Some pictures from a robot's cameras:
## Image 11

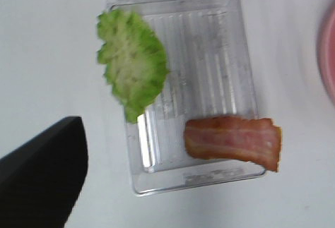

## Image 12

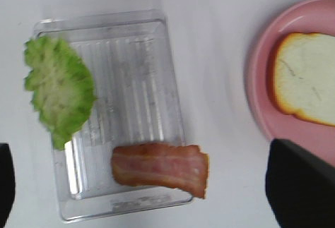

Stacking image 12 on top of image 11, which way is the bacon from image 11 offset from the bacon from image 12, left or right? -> right
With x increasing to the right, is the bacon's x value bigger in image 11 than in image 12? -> yes
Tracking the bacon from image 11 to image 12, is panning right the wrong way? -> yes
